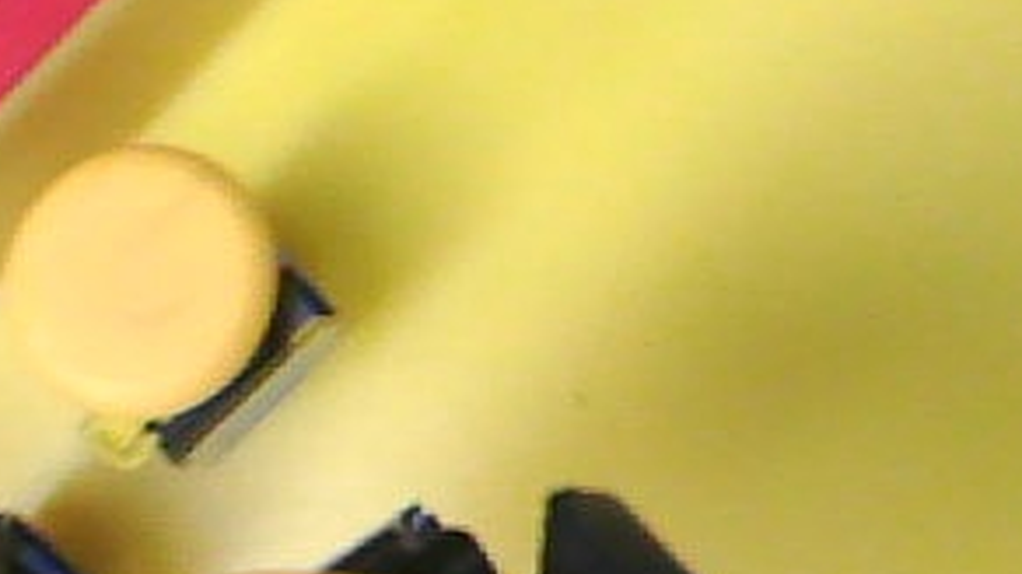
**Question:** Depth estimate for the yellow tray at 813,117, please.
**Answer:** 11.8 inches

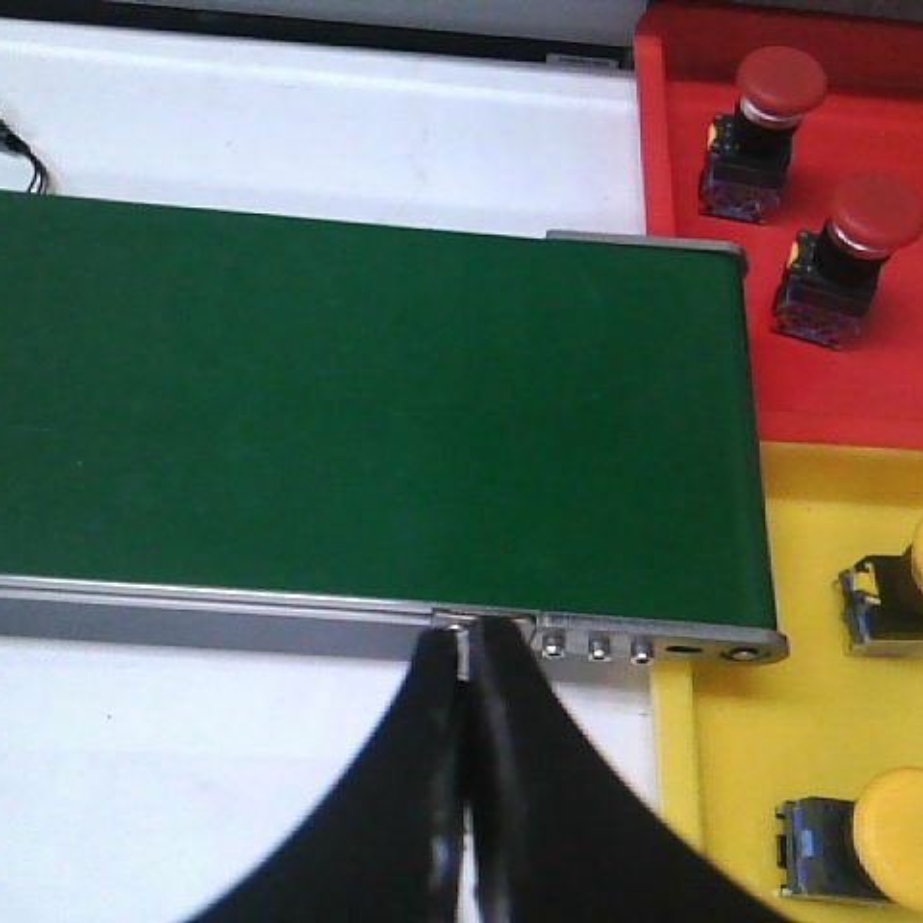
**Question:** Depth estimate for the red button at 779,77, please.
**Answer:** 15.8 inches

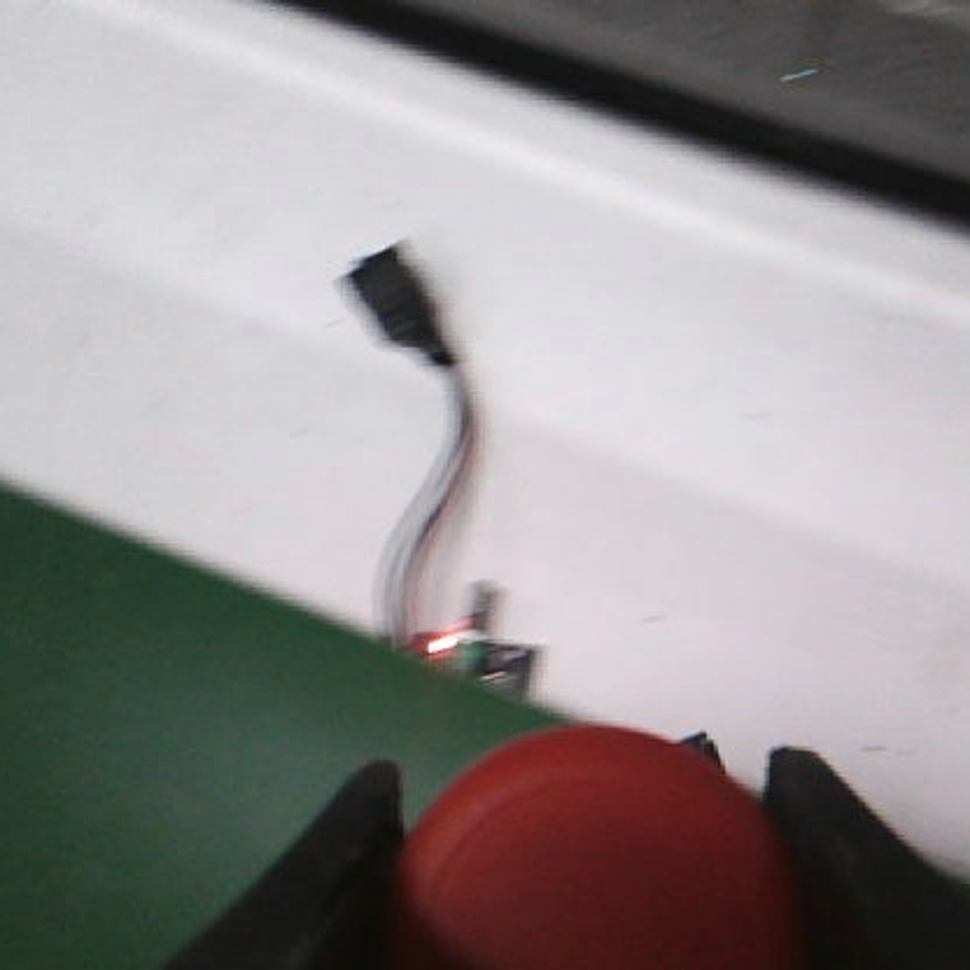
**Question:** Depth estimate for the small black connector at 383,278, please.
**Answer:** 13.6 inches

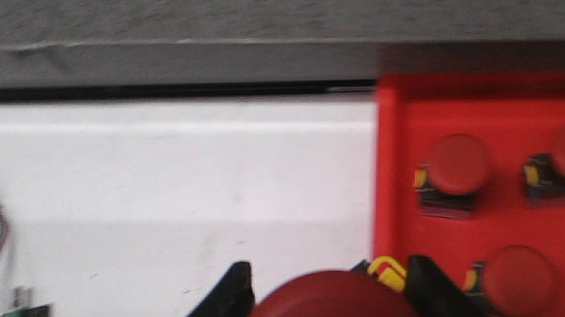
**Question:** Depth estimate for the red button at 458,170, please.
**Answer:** 11.8 inches

